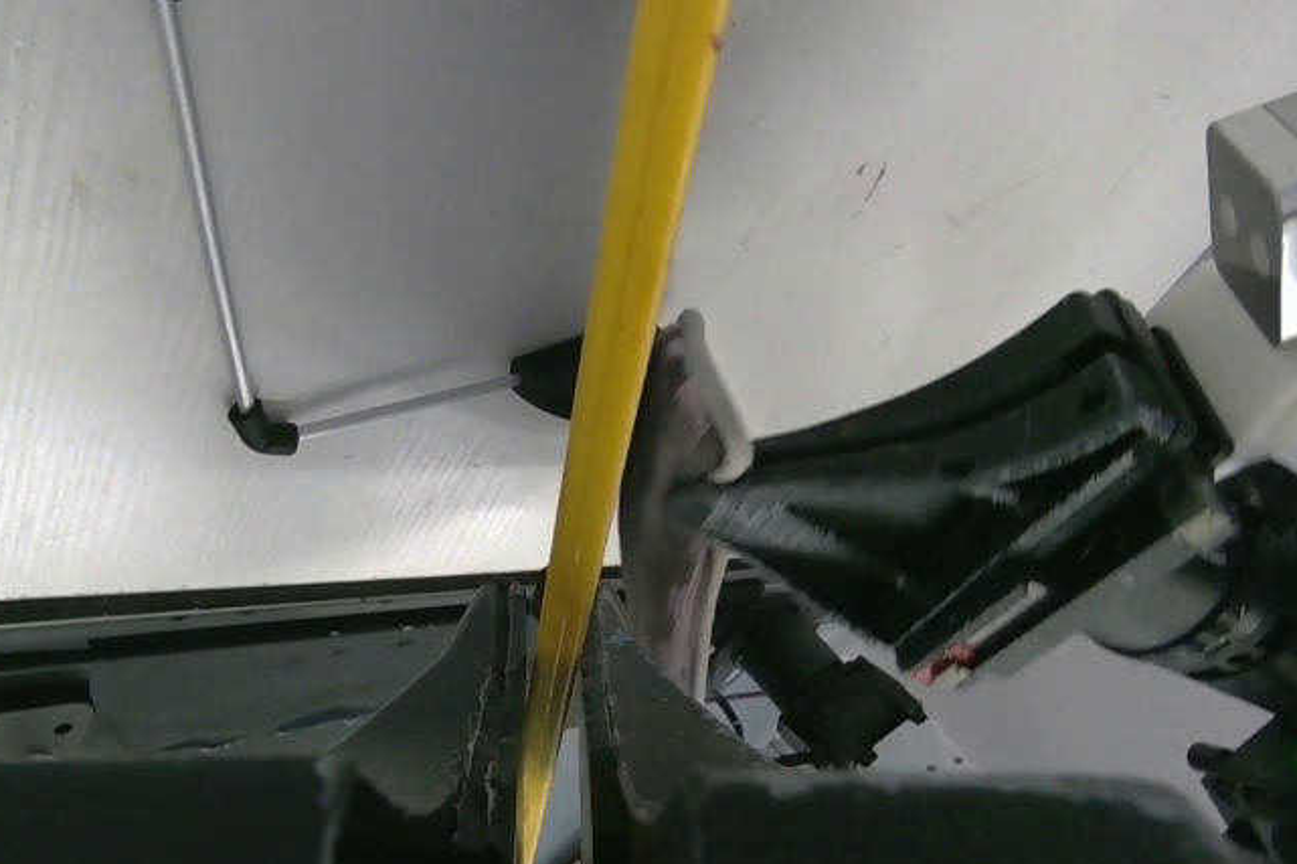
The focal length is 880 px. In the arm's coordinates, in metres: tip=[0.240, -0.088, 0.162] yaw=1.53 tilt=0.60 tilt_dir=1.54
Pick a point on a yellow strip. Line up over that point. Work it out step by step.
Yellow strip: pixel (664, 69)
Going straight down, the gripper lands at: (252, 210)
Error right in the image: about 0.000 m
Error up in the image: about 0.094 m
Image right, in the arm's axes = (cos(yaw), sin(yaw)) = (cos(1.53), sin(1.53)) = (0.041, 0.999)
Image up, in the arm's axes = (-sin(yaw), cos(yaw)) = (-0.999, 0.041)
Move = error right * image right + error up * image up = 0.000 * (0.041, 0.999) + 0.094 * (-0.999, 0.041) = (-0.094, 0.004) m
Target = tip + move = (0.240, -0.088) + (-0.094, 0.004) = (0.146, -0.084) m
Distance to move = sqrt((-0.094)^2 + 0.004^2) = 0.094 m
Lined up already (within 0.02 m)? 0.094 >= 0.02, so no
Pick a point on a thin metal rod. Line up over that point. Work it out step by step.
Thin metal rod: pixel (187, 140)
Going straight down, the gripper lands at: (252, 210)
Error right in the image: about -0.010 m
Error up in the image: about 0.022 m
Image right, in the arm's axes = (cos(yaw), sin(yaw)) = (cos(1.53), sin(1.53)) = (0.041, 0.999)
Image up, in the arm's axes = (-sin(yaw), cos(yaw)) = (-0.999, 0.041)
Move = error right * image right + error up * image up = -0.010 * (0.041, 0.999) + 0.022 * (-0.999, 0.041) = (-0.022, -0.009) m
Target = tip + move = (0.240, -0.088) + (-0.022, -0.009) = (0.218, -0.097) m
Distance to move = sqrt((-0.022)^2 + (-0.009)^2) = 0.024 m
Lined up already (within 0.02 m)? 0.024 >= 0.02, so no
